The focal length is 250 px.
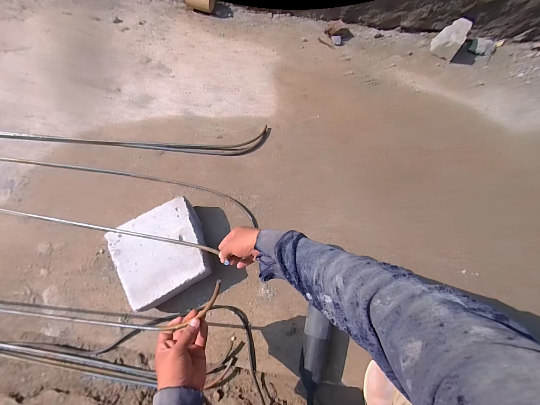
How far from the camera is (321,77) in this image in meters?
0.82

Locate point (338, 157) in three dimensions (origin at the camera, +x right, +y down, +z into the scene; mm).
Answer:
(203, -135, 742)

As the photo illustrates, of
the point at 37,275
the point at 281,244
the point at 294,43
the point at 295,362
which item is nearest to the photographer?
the point at 281,244

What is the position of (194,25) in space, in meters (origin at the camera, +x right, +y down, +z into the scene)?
(-0.274, -0.640, 0.899)

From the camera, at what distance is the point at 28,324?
573 millimetres

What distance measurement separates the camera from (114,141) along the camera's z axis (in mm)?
729

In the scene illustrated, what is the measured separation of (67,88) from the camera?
802 mm

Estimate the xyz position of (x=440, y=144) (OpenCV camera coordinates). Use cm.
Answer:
(50.4, -17.1, 73.7)

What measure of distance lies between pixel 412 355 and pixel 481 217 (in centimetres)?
86.8

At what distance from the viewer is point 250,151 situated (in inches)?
28.85

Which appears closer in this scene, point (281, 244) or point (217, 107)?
point (281, 244)

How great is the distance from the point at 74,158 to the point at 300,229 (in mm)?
677

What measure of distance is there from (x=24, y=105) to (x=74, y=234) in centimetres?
48.4

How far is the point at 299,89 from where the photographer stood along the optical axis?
2.649 feet

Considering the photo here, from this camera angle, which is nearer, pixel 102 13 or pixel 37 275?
pixel 37 275

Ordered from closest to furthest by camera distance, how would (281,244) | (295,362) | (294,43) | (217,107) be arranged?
(281,244) → (295,362) → (217,107) → (294,43)

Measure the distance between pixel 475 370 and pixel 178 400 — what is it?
350 millimetres

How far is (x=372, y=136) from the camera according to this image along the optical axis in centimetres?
77.2

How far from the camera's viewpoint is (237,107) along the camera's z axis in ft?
2.58

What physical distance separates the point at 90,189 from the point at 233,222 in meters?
0.41

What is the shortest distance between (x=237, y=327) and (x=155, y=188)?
1.391 ft

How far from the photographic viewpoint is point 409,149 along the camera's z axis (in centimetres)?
74.5

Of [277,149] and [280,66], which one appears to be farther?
[280,66]
